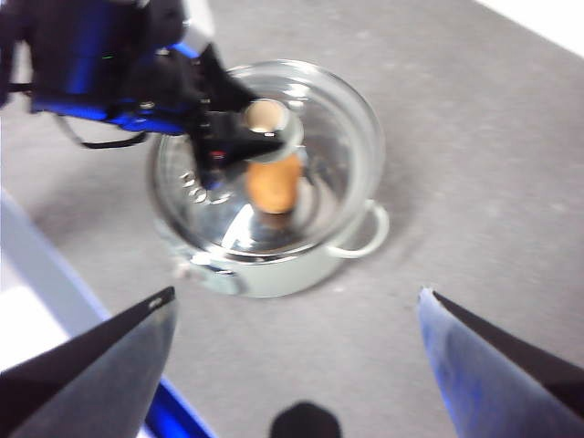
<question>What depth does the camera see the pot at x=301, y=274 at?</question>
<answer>44.3 centimeters</answer>
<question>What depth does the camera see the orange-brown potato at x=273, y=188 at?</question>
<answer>46.9 centimeters</answer>
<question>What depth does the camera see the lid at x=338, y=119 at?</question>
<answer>46.4 centimeters</answer>
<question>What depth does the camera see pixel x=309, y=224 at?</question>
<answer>50.6 centimeters</answer>
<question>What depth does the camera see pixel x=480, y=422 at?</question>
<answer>9.1 centimeters</answer>
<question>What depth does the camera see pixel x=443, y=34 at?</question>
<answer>70.3 centimeters</answer>
